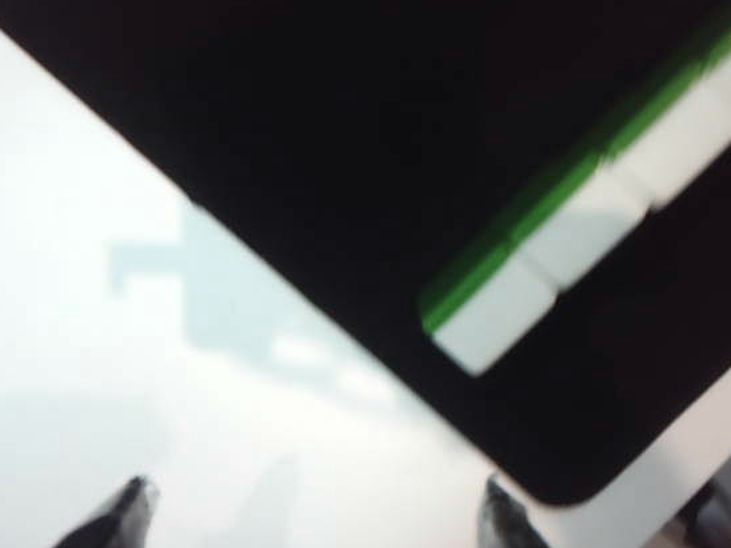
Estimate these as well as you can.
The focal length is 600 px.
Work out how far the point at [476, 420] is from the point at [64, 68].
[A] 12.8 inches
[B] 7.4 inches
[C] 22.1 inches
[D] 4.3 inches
B
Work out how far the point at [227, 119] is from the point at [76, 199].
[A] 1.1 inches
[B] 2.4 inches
B
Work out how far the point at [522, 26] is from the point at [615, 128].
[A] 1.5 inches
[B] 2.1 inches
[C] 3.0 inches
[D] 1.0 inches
B
